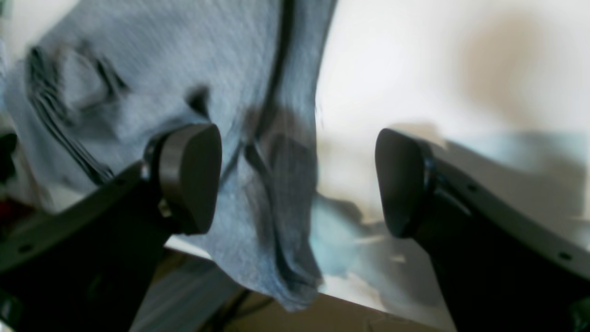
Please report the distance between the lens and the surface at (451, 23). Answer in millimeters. 90 millimeters
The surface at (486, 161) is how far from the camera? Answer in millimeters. 98 millimeters
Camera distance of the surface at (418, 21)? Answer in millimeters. 95 millimeters
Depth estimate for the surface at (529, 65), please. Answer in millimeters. 82 millimeters
